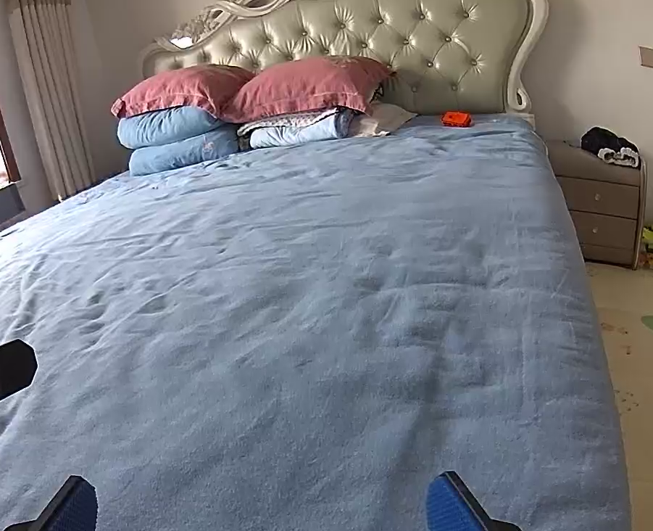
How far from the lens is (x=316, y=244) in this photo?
0.55m

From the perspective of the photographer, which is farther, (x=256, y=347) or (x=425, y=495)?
(x=256, y=347)

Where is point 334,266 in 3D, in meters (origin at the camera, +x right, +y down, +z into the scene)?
(0.009, 0.001, 0.483)

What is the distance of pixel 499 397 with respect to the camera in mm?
260

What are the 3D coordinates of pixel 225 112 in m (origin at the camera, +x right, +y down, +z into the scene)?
(-0.393, -0.650, 1.748)

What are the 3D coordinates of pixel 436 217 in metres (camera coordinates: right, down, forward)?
(0.150, -0.068, 0.594)

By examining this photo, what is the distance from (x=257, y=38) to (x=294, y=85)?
0.64 m

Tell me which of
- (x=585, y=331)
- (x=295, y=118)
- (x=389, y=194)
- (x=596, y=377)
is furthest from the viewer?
(x=295, y=118)

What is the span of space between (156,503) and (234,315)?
0.712 ft

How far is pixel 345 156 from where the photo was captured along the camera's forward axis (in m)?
1.19

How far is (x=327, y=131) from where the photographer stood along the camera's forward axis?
1.59m

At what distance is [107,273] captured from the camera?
0.62 m

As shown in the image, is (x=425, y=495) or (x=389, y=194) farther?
(x=389, y=194)

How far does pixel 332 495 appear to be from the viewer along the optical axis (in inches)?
7.79

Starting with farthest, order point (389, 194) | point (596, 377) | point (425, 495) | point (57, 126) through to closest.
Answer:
point (57, 126) > point (389, 194) > point (596, 377) > point (425, 495)

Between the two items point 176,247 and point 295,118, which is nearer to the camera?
point 176,247

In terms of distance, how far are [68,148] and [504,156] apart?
221.9cm

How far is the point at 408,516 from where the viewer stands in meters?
0.18

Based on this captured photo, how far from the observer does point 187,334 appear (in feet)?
1.23

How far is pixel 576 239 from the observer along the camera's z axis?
1.790 ft

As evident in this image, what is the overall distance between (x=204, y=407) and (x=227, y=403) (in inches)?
0.62

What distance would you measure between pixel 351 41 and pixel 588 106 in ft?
3.57

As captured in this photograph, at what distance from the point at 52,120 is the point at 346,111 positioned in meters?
1.63
